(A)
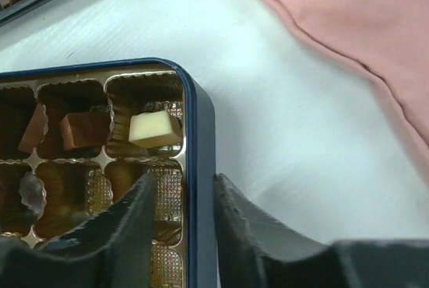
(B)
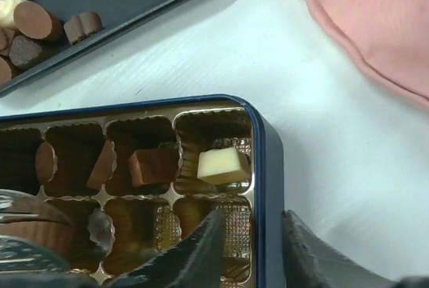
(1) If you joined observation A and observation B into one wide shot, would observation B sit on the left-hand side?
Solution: yes
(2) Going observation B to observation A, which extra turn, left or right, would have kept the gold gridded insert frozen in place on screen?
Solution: left
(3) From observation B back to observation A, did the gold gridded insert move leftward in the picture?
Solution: yes
